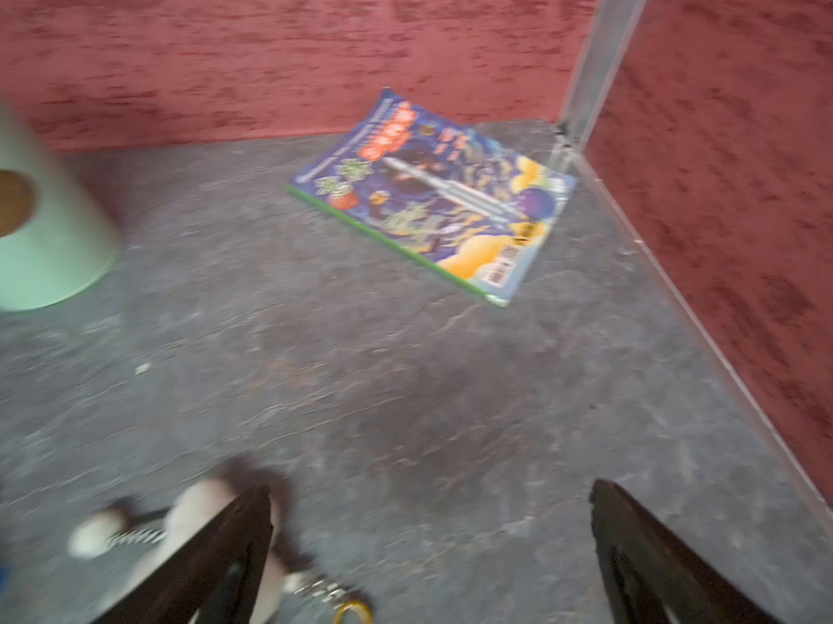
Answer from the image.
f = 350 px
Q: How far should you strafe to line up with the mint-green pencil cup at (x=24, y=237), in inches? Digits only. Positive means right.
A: -11.5
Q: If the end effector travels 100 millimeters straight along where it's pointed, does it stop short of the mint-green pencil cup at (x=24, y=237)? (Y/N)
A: Y
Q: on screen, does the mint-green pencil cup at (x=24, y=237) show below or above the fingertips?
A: above
